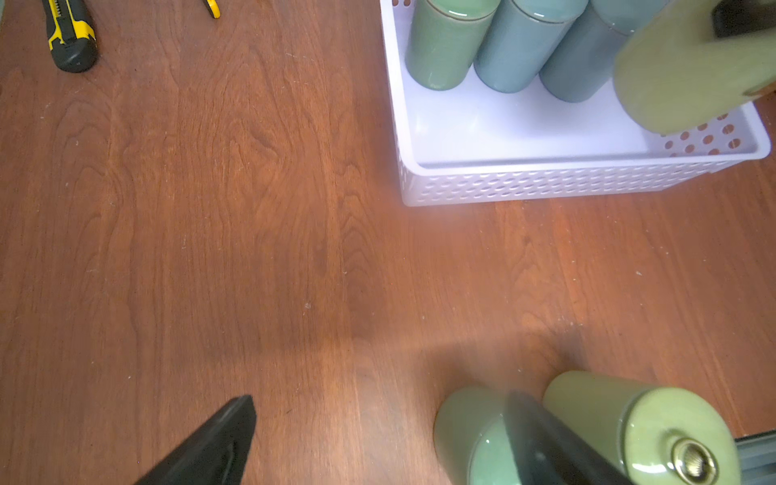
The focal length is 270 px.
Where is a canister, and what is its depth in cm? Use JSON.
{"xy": [451, 24], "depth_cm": 25.4}
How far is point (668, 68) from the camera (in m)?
0.17
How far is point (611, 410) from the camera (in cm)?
18.9
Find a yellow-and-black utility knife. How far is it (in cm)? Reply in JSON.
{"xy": [68, 21], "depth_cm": 28.3}
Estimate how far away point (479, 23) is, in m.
0.25
